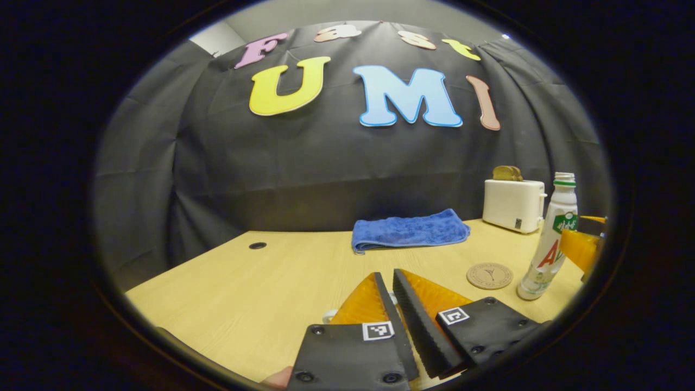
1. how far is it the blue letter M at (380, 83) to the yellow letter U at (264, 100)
about 18 inches
